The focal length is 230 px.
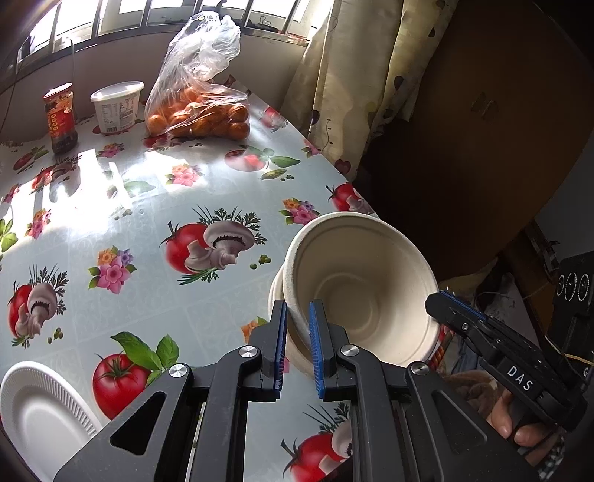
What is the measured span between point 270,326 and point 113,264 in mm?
200

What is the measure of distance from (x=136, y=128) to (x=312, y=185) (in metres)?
0.378

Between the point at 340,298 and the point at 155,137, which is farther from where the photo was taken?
the point at 155,137

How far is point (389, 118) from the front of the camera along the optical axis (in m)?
0.773

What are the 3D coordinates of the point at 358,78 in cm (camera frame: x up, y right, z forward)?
(40.5, 14.9, 41.4)

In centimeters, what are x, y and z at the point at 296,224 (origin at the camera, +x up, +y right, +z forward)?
(3.1, 0.2, 29.7)

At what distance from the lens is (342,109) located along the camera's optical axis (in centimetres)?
47.4

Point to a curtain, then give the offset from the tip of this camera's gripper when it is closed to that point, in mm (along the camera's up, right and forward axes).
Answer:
(353, 74), offset (447, 137, 281)

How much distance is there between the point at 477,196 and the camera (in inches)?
25.34

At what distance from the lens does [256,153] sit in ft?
1.226

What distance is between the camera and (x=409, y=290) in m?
0.179

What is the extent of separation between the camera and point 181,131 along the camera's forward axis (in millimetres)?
330

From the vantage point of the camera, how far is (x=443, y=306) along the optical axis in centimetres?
14.0

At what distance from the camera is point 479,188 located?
62.7 cm

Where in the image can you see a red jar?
(61,117)

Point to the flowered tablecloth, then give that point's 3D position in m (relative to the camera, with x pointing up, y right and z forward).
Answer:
(149, 208), at (0.050, -0.181, 0.237)

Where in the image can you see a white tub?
(117, 106)

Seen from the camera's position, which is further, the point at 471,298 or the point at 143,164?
the point at 471,298

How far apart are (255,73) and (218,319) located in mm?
693

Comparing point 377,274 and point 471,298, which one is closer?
point 377,274

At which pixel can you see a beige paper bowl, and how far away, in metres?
(360,297), 0.194 metres

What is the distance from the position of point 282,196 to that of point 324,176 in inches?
3.93

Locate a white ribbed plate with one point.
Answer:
[37, 415]
